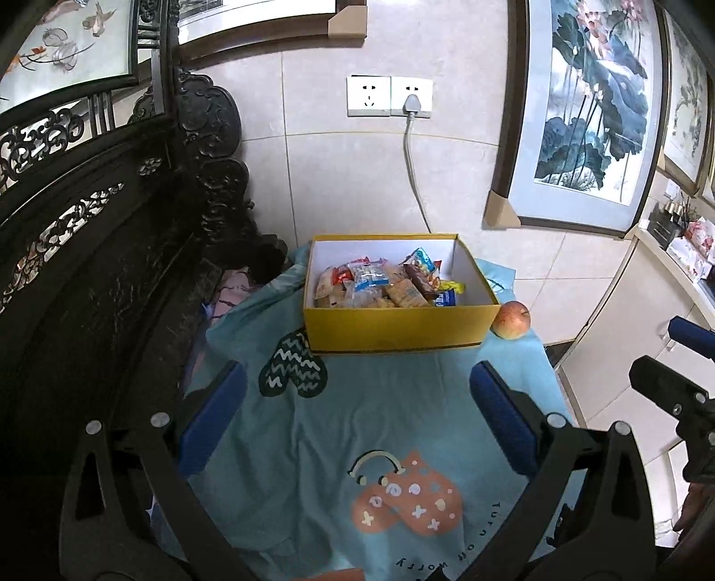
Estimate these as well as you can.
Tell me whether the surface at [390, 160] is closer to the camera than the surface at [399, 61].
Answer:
No
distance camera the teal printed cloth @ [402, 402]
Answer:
16 inches
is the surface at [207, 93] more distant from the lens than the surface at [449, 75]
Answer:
No
